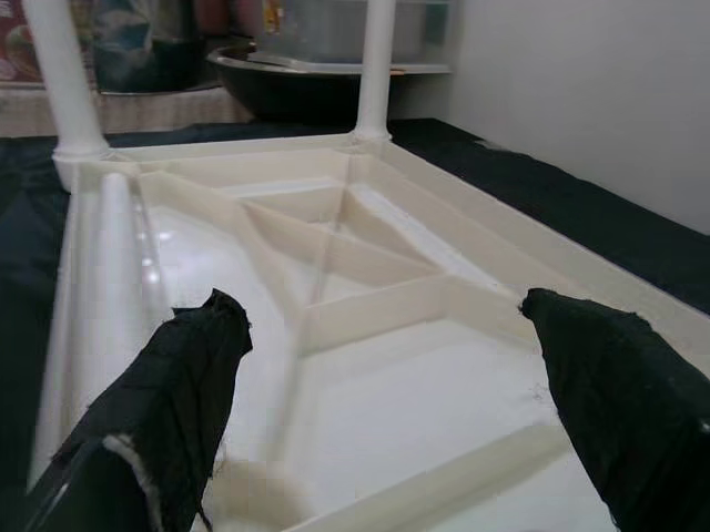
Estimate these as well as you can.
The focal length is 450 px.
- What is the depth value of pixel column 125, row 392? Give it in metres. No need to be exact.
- I'd say 0.06 metres.
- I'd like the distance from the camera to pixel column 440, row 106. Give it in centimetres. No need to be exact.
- Depth: 81 centimetres.
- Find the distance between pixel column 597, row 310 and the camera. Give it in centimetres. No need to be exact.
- The depth is 8 centimetres.
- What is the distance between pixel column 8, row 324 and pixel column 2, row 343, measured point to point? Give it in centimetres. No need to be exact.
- 2 centimetres
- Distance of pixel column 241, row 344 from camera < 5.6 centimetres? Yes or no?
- no
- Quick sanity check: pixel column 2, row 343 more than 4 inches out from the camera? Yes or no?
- yes
